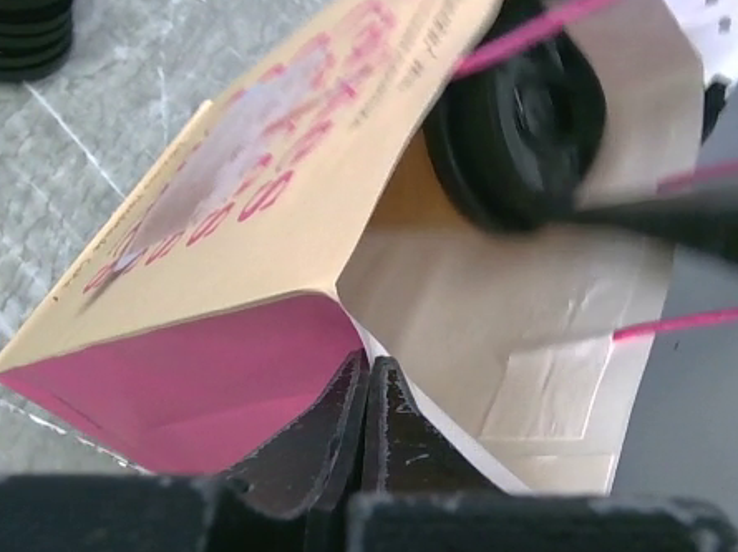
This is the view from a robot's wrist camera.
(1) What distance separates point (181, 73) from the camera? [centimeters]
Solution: 49.3 centimeters
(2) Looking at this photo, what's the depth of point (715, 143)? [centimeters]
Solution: 62.4 centimeters
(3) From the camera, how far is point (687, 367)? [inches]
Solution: 19.4 inches
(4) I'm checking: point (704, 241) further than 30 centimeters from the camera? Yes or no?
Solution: no
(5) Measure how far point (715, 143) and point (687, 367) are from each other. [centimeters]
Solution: 25.8 centimeters
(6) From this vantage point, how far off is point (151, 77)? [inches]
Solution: 19.0 inches
